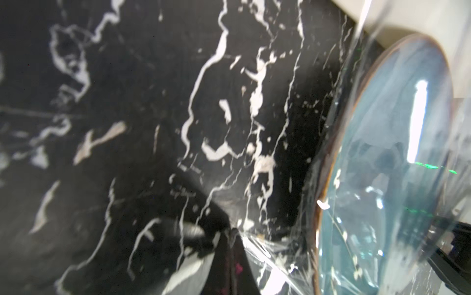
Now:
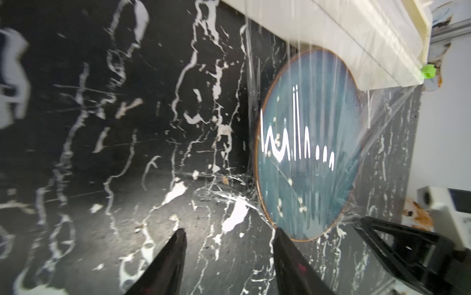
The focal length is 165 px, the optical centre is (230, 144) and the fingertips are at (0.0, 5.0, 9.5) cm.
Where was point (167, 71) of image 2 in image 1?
[174, 68]
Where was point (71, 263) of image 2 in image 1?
out of view
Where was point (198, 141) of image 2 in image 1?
[223, 187]
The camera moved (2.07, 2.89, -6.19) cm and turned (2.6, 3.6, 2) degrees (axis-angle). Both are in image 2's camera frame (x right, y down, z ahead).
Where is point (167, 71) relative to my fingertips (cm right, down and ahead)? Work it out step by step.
Same point in image 1: (174, 68)
Lens distortion: small
Without the rotation = (174, 68) rotated by (-2.6, -3.6, -2) degrees = (161, 77)
Disparity in x = 161 - 167 = -6 px, too small to triangulate
Depth ~ 13.3 cm
Right of the camera ~ -5.0 cm
Down from the camera ~ -5.5 cm
From the fingertips = (right, down, depth) - fingertips = (-5.0, -5.5, 13.3) - (0.0, 5.0, 9.5) = (-5.0, -10.5, 3.8) cm
Between the fingers? no
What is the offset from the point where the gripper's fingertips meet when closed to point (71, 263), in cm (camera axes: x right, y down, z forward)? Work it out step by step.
Same point in image 1: out of view, so can't triangulate
Depth ~ 11.3 cm
Right of the camera ~ -10.9 cm
Down from the camera ~ 7.6 cm
From the fingertips = (right, down, depth) - fingertips = (-10.9, 7.6, 11.3) - (0.0, 5.0, 9.5) = (-10.9, 2.6, 1.8) cm
Between the fingers? no
